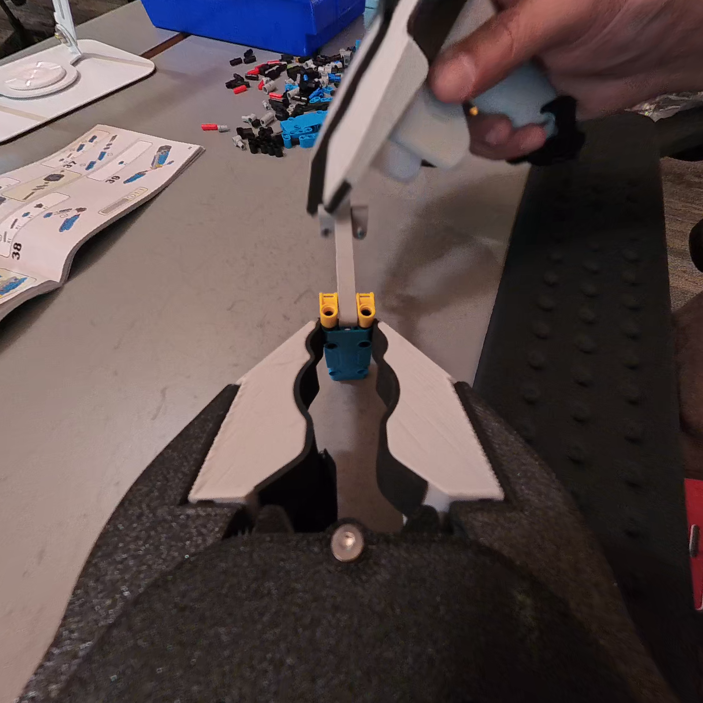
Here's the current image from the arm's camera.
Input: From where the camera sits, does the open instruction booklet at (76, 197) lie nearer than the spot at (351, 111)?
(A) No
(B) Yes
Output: A
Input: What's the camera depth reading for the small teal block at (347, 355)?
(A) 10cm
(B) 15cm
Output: B
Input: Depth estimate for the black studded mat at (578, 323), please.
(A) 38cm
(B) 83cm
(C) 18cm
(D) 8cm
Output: C
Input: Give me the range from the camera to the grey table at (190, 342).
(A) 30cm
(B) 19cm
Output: B
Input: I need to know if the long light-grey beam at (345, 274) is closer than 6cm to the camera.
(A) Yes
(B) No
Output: B
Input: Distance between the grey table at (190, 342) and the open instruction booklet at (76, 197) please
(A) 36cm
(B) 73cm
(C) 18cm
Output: C
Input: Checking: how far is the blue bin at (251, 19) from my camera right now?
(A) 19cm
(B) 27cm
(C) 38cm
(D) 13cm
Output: C
